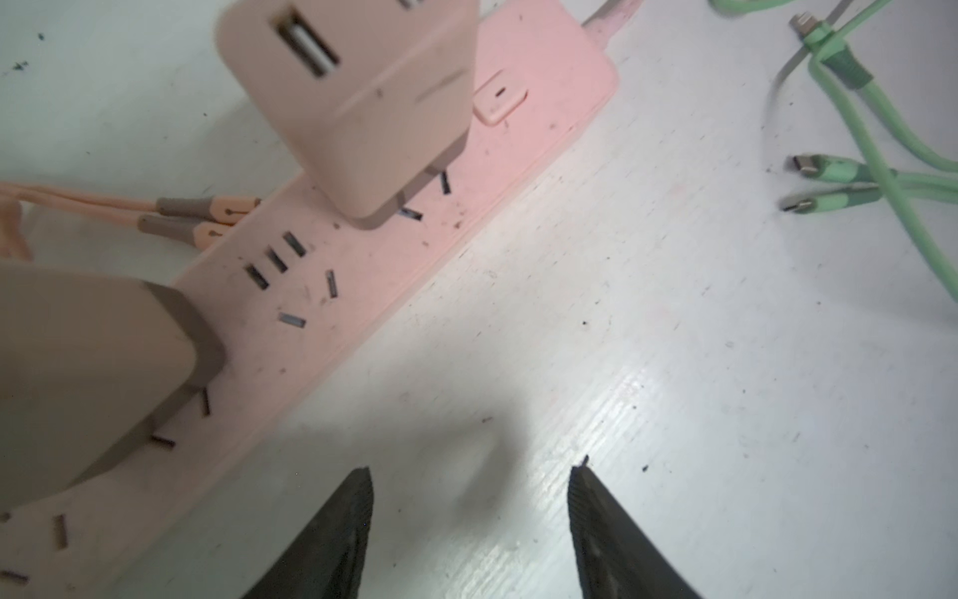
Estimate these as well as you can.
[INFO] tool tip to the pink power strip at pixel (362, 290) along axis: 2.3 centimeters
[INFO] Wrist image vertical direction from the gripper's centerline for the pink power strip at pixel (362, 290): Up
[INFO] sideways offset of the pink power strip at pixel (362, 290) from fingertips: Left: 3.1 centimeters
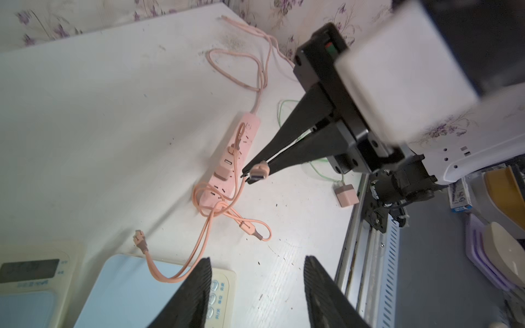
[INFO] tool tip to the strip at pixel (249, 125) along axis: 34.1 centimeters
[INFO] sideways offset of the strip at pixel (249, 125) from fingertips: Left: 2.1 centimeters
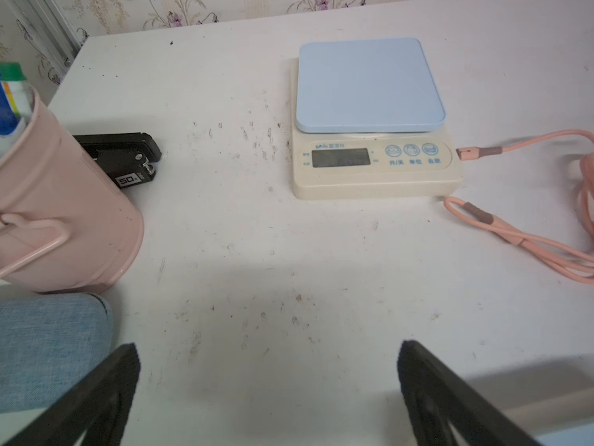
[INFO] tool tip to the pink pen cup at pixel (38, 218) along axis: 5.8 centimeters
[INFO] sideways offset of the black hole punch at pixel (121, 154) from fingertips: Left: 13.7 centimeters
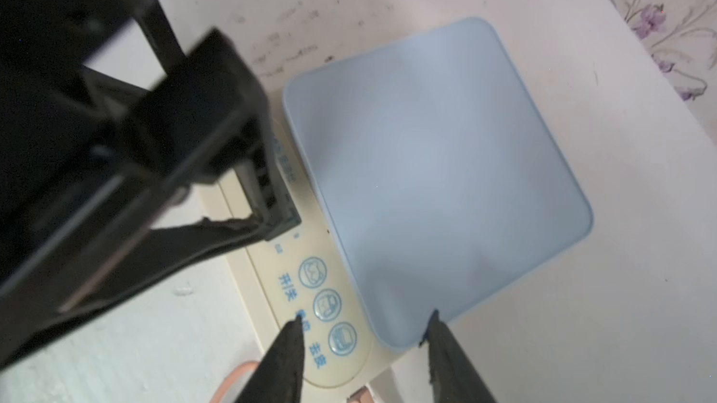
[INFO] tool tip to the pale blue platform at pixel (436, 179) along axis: 7.2 centimeters
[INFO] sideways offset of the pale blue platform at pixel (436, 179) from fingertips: Right: 3.5 centimeters
